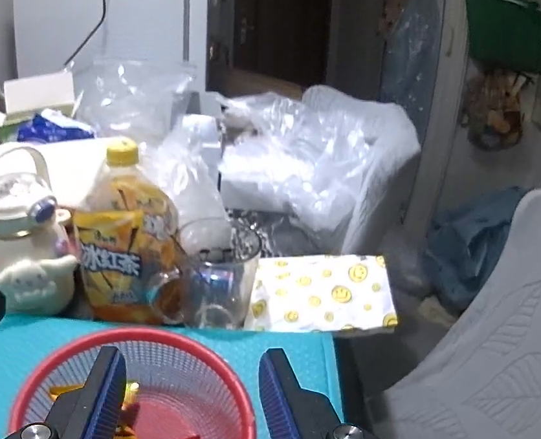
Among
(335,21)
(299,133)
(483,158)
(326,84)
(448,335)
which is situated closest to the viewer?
(448,335)

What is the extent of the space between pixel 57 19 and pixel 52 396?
2.999ft

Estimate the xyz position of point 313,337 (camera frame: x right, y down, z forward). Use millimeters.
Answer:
(46, 118, 394)

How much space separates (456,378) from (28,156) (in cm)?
60.4

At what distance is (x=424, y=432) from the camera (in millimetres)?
468

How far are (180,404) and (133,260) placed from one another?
0.455ft

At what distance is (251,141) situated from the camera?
2.441 ft

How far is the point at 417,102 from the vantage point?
75.00 inches

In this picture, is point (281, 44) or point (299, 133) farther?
point (281, 44)

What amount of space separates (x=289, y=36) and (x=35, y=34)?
307.9cm

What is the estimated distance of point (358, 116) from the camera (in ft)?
2.246

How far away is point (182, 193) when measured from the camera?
1.383 ft

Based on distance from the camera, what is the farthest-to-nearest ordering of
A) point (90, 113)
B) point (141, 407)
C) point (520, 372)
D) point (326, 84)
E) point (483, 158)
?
point (326, 84) → point (483, 158) → point (90, 113) → point (520, 372) → point (141, 407)

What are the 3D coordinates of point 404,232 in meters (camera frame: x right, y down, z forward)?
(0.696, 0.055, 1.978)

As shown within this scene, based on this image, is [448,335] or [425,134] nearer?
[448,335]

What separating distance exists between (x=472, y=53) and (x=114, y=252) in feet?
5.845

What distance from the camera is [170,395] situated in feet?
1.027

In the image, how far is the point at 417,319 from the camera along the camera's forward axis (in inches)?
62.22

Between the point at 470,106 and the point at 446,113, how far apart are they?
0.128m

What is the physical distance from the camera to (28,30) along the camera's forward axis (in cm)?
80.1

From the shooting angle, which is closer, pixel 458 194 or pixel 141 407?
pixel 141 407

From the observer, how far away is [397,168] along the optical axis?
0.478 meters

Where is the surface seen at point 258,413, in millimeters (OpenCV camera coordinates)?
(-5, 168, 318)
